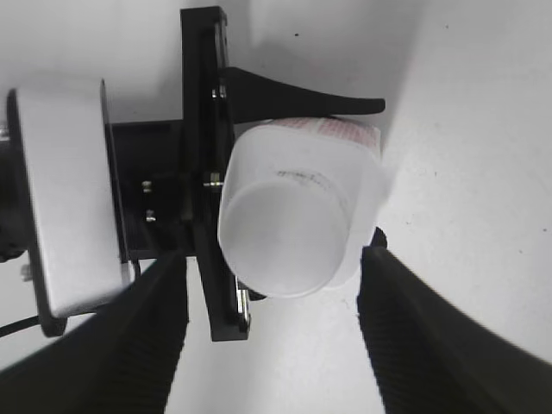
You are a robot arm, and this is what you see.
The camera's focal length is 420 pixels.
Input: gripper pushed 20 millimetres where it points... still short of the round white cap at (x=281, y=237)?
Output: no
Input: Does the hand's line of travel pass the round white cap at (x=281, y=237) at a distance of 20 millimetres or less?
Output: yes
